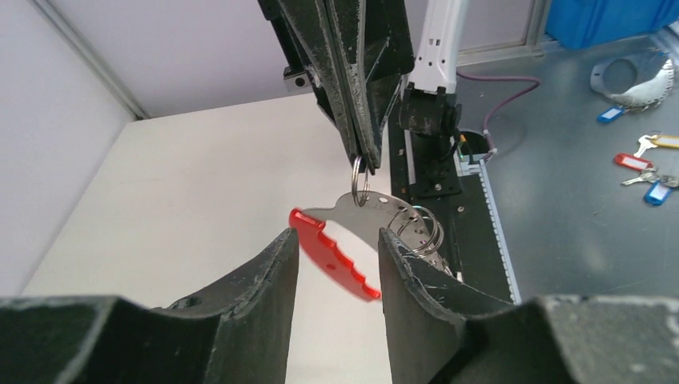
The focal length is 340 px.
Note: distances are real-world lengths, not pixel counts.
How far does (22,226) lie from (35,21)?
1.415 ft

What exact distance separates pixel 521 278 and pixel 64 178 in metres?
0.917

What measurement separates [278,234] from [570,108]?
578 mm

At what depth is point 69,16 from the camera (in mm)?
760

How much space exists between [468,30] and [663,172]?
1.493 feet

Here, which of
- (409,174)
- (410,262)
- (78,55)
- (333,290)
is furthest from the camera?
(78,55)

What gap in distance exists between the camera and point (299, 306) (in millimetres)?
516

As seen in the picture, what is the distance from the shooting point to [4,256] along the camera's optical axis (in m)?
0.632

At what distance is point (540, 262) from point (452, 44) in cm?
32.6

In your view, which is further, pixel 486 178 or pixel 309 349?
pixel 486 178

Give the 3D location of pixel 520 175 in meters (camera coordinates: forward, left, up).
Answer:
(0.563, -0.294, 0.029)

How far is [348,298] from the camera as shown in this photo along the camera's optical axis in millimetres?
507

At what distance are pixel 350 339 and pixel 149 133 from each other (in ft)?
2.422

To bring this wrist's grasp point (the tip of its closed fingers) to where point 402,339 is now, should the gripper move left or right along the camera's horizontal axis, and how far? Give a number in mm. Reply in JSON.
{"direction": "right", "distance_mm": 18}

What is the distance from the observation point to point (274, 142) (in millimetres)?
753

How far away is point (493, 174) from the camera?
576mm

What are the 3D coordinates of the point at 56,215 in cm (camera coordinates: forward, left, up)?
(73.0, 61.1, -4.7)

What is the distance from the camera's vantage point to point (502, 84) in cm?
70.2

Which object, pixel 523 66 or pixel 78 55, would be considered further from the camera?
pixel 78 55

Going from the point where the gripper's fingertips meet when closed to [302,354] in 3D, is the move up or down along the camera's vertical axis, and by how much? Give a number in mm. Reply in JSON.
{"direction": "down", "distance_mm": 205}

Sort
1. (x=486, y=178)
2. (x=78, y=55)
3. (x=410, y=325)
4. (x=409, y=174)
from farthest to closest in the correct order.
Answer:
(x=78, y=55)
(x=409, y=174)
(x=486, y=178)
(x=410, y=325)

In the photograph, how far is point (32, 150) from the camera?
69.3 cm

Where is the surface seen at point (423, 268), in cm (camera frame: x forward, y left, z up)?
(9.7, -2.3, -2.1)

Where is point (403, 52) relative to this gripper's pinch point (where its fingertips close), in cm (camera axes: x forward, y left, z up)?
(4.2, -3.6, 9.6)

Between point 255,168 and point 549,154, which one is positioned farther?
point 255,168

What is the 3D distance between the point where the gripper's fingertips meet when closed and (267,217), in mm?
499

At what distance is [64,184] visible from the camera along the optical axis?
752 mm
